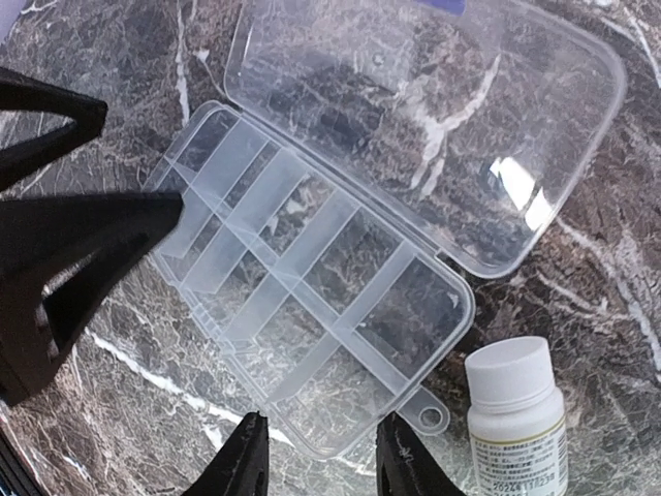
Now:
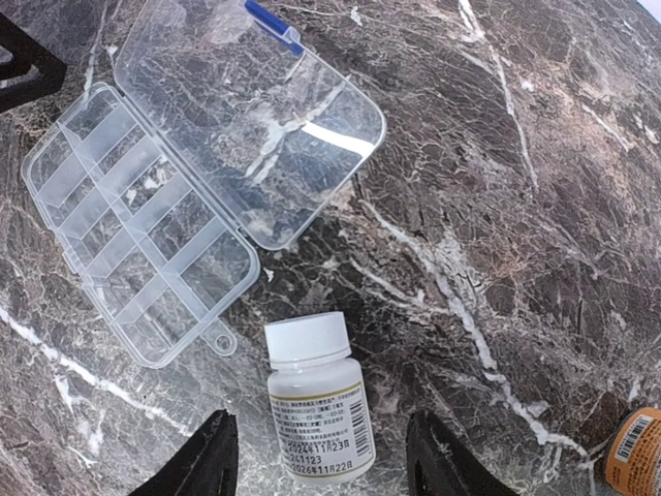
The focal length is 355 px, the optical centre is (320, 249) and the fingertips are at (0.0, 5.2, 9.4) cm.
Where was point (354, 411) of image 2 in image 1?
[561, 444]
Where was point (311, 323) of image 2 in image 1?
[523, 363]
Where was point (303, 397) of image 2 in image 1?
[516, 440]
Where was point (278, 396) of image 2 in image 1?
[487, 440]
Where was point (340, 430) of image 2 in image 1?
[548, 465]
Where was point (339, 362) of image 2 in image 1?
[549, 398]
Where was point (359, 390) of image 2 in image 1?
[563, 420]
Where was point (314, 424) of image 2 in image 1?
[525, 464]
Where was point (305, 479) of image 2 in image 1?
out of view
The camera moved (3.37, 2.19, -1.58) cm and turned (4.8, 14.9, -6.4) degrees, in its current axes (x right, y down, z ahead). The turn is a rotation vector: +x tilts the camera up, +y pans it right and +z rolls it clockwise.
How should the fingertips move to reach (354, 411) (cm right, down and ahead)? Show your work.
In image 1: (561, 444)
Lens distortion: too large to triangulate
Depth ≈ 10.8 cm
Right of the camera ≈ 1.1 cm
Down from the camera ≈ 5.3 cm
Offset = (right, down, depth) - fingertips = (1.1, 5.3, 10.8) - (0.0, 5.2, 9.4) = (1.1, 0.1, 1.4) cm
Between the fingers? maybe
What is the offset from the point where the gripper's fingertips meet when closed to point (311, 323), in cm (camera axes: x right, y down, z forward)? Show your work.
In image 1: (523, 363)
Lens distortion: too large to triangulate
Depth ≈ 11.2 cm
Right of the camera = (x - centre x) × depth / focal length = (311 - 320) × 11.2 / 355 = -0.3 cm
Down from the camera = (y - centre y) × depth / focal length = (323 - 249) × 11.2 / 355 = 2.3 cm
Offset = (right, down, depth) - fingertips = (-0.3, 2.3, 11.2) - (0.0, 5.2, 9.4) = (-0.3, -2.9, 1.8) cm
Between the fingers? no
